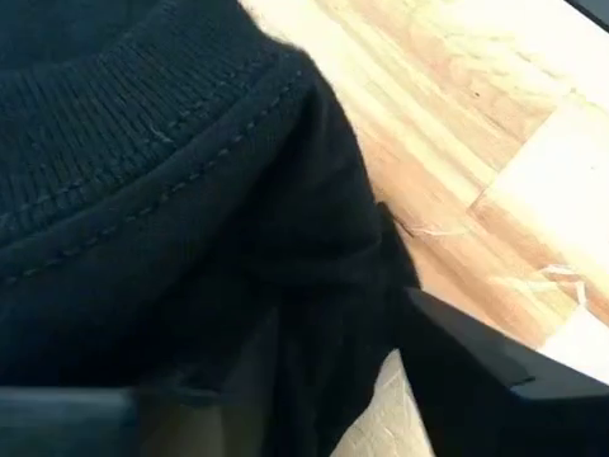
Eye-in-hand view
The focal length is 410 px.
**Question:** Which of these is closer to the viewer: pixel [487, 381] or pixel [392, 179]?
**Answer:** pixel [487, 381]

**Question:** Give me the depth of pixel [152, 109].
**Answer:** around 75 mm

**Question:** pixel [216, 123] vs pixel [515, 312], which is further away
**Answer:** pixel [515, 312]

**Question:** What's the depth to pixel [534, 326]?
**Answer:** around 100 mm

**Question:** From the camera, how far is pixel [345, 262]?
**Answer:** around 101 mm

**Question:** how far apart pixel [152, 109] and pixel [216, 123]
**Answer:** around 12 mm

